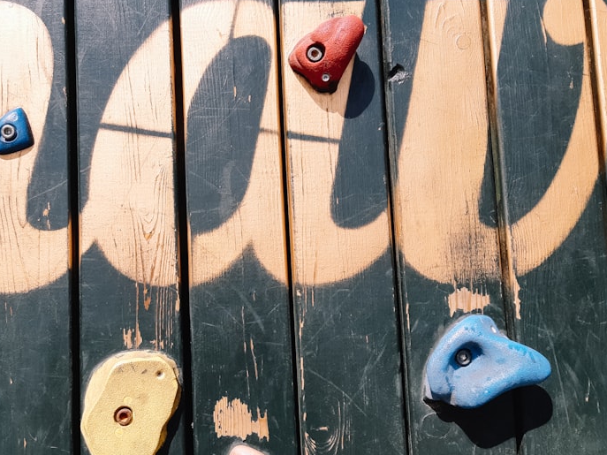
the red climbing hold at pixel 328,51 real width:
2.2 in
the red climbing hold at pixel 328,51 length:
3.6 in
the cream colored climbing hold at pixel 129,411 depth (from camera):
33.1 in
the climbing hold at pixel 480,364 width (real):
5.2 in
